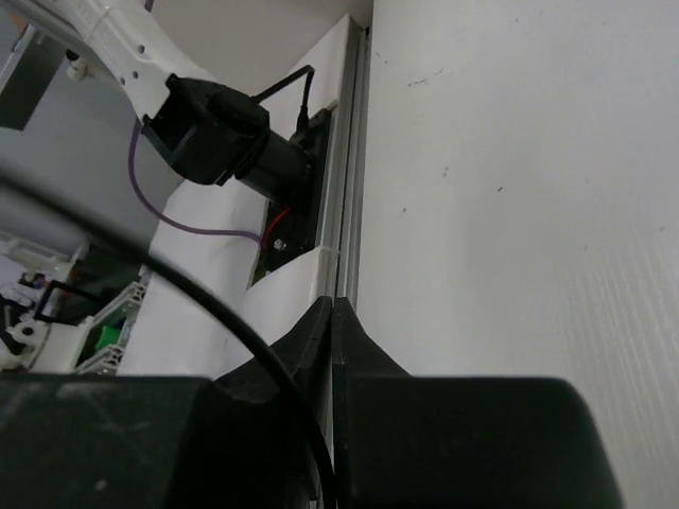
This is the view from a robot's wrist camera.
Depth comparison between pixel (472, 199) and pixel (320, 328): which is farther?
pixel (472, 199)
From the camera's point of view, which is nearer: pixel (455, 216) or pixel (115, 132)?
pixel (455, 216)
How far is pixel (53, 55) from where the picture was taken, in millimeters?
approximately 803mm
